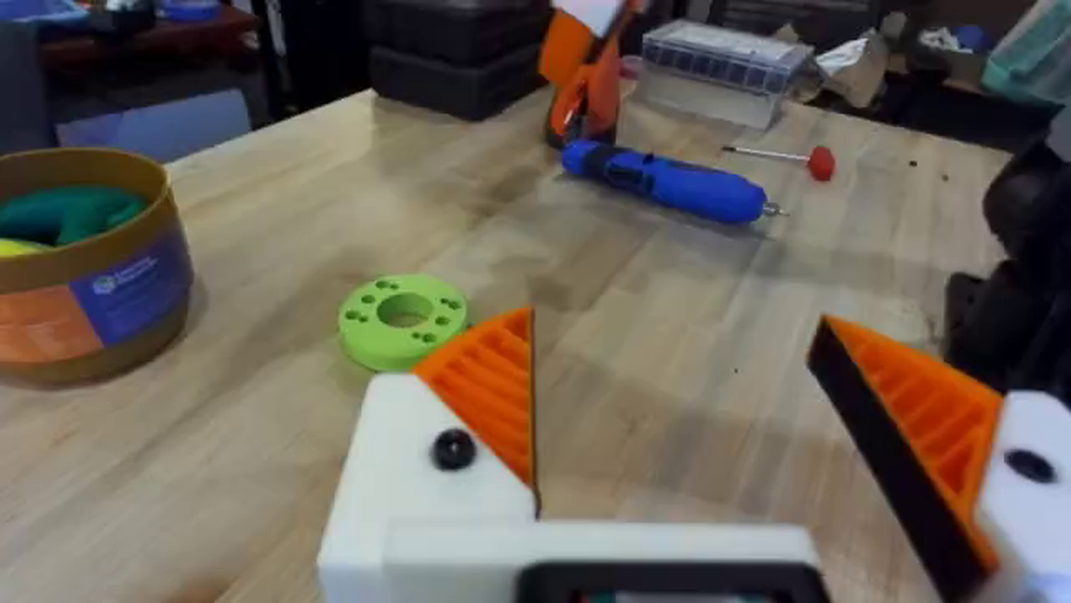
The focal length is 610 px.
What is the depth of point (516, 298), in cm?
47.0
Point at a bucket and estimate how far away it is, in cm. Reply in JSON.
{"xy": [101, 293], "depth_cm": 34.0}
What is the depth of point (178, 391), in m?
0.373
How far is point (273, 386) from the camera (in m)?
0.382
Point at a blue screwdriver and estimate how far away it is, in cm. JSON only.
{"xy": [663, 180], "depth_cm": 58.2}
